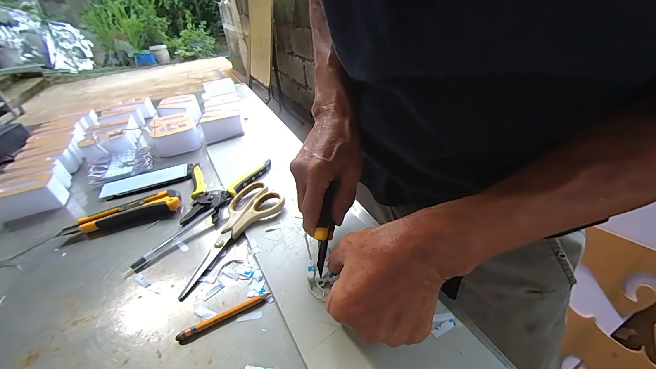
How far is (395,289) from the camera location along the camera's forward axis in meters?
0.200

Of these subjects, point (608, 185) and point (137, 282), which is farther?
point (137, 282)

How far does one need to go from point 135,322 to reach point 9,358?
10.8 cm

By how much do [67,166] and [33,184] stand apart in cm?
9.2

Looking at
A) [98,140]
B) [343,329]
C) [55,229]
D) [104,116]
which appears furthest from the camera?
[104,116]

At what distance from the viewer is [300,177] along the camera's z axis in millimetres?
298

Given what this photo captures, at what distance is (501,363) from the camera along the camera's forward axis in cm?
22.8

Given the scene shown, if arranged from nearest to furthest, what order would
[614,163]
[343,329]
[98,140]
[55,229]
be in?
1. [614,163]
2. [343,329]
3. [55,229]
4. [98,140]

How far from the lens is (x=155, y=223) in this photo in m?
0.398

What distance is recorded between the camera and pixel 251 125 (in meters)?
0.718

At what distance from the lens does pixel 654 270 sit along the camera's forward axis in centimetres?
61.1

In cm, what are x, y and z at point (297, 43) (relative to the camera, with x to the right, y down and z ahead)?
(-23.8, -109.3, 213.1)

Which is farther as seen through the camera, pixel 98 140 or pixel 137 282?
pixel 98 140

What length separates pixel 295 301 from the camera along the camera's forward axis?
285mm

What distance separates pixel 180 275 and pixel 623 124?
17.07 inches

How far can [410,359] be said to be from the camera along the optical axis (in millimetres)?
233

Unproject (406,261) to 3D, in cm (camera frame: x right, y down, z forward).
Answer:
(5.6, 5.5, 19.7)

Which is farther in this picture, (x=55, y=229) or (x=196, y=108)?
(x=196, y=108)

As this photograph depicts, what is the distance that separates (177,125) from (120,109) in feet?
0.778

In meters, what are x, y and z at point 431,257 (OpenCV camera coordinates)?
(0.074, 0.052, 0.196)

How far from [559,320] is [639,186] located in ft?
0.893

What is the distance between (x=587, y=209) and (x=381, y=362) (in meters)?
0.196

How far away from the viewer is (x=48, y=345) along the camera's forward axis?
0.269 metres
